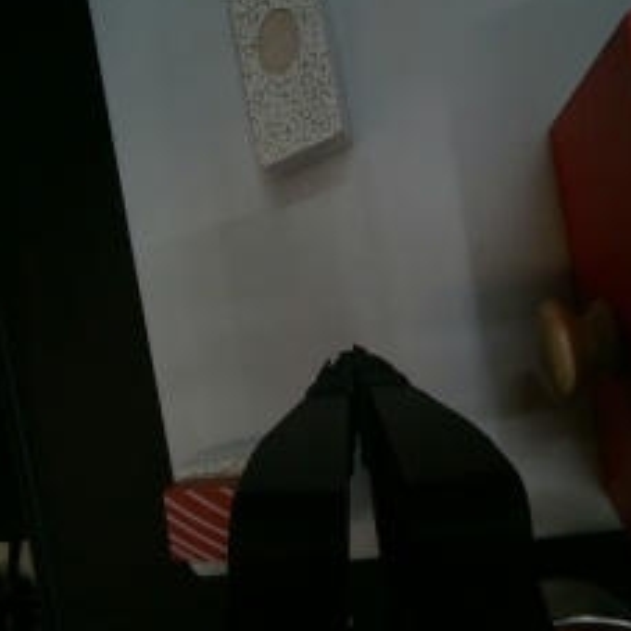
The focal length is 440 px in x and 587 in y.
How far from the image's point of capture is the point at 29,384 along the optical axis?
0.261m

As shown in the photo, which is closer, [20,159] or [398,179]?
[398,179]

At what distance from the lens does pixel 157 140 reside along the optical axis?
0.227 metres

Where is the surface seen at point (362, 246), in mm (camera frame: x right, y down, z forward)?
(21, -23, 197)

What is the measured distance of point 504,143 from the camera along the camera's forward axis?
178 mm

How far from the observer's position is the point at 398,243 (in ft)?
0.630

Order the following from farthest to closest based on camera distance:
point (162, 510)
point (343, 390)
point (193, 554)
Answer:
point (162, 510) > point (193, 554) > point (343, 390)

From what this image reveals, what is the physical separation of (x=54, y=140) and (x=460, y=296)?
0.744ft

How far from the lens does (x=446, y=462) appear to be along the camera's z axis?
8.0cm

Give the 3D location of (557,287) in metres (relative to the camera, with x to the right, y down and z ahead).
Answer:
(0.098, -0.008, 0.173)

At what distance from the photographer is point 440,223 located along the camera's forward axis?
0.612 ft

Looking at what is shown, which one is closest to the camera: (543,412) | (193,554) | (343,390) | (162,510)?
(343,390)

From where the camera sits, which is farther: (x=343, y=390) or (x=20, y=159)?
(x=20, y=159)

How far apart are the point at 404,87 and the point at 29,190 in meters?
0.214

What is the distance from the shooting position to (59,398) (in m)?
0.254

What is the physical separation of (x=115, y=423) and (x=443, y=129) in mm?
203

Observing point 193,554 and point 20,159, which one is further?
point 20,159

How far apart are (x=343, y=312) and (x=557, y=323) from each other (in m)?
0.093

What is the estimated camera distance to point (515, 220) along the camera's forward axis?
0.582 ft

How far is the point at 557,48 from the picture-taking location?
6.70 inches

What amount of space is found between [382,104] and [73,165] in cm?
17.1

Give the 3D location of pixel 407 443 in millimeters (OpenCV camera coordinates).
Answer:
(18, 19, 87)

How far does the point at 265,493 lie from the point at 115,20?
23.0cm
